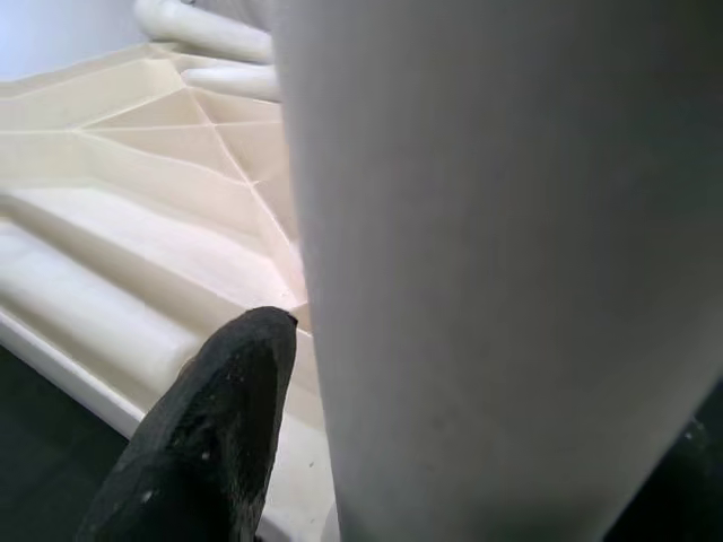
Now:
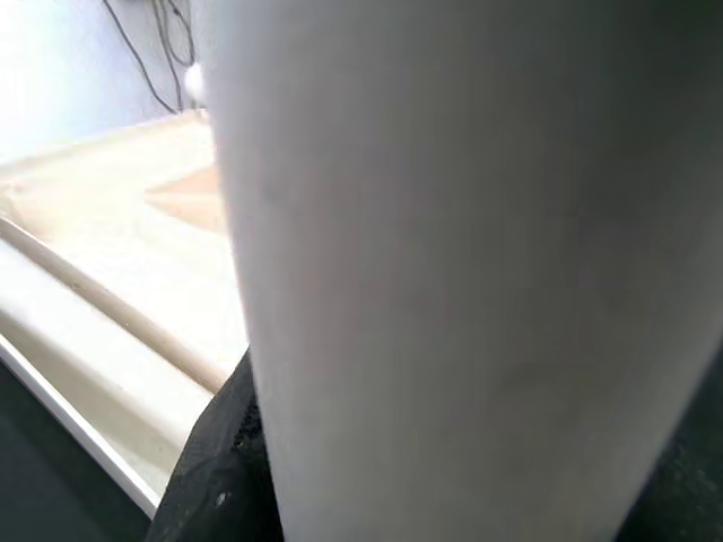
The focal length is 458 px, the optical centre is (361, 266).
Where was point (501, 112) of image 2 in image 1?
out of view
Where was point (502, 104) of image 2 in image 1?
out of view
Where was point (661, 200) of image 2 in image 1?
out of view
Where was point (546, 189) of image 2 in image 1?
out of view
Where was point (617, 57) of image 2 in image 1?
out of view
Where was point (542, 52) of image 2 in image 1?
out of view
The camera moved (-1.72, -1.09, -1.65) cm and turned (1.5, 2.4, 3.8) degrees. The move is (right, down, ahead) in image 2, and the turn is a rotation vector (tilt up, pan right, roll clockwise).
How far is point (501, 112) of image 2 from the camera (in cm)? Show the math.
Match in image 1: out of view, so can't triangulate
Estimated depth ≈ 4.1 cm
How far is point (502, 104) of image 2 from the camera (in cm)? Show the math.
Match in image 1: out of view, so can't triangulate
Estimated depth ≈ 4.1 cm
